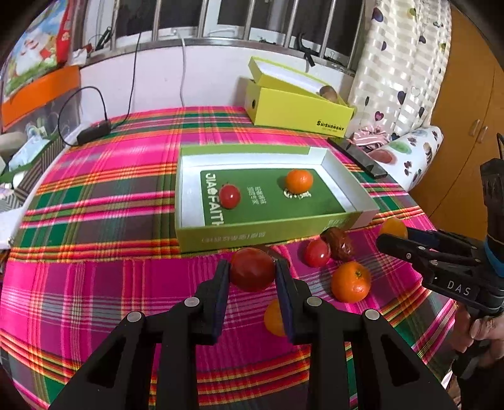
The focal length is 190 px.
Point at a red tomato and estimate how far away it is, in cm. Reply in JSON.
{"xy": [317, 254], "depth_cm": 17.8}
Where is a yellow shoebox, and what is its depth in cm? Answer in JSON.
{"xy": [282, 97], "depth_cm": 38.5}
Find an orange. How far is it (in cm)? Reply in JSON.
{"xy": [350, 284], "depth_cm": 14.8}
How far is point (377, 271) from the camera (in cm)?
19.2
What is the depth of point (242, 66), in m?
0.48
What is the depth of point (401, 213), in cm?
28.1
